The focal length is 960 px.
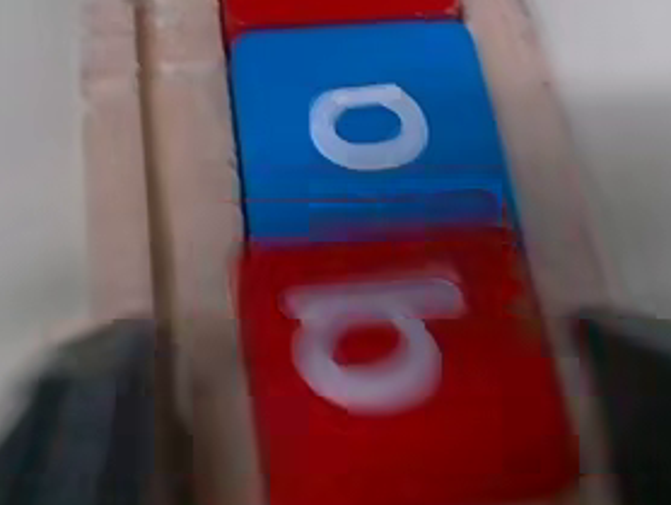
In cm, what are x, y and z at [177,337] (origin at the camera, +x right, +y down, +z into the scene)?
(-1.8, 1.0, 10.9)

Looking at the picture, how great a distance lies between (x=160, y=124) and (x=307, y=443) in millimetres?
49

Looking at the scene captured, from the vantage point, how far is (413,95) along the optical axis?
12.0cm

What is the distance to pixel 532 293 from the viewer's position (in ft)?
0.348

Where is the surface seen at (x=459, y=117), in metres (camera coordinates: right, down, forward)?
(0.015, -0.017, 0.119)

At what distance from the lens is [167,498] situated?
97mm

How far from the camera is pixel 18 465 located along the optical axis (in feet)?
0.251

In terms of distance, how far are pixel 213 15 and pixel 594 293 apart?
2.45 inches

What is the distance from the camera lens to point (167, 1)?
0.431ft

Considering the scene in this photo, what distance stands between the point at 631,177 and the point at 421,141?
28 mm

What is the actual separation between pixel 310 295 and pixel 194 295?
16 millimetres

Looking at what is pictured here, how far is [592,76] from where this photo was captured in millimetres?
130

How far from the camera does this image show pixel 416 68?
122 mm

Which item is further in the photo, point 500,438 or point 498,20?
point 498,20

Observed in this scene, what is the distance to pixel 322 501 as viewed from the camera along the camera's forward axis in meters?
0.092

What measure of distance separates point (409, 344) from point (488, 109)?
0.035 m

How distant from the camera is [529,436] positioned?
0.097 metres

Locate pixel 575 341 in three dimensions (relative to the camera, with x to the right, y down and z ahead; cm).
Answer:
(2.5, 1.0, 10.3)

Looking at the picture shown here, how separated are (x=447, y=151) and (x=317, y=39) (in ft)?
0.076
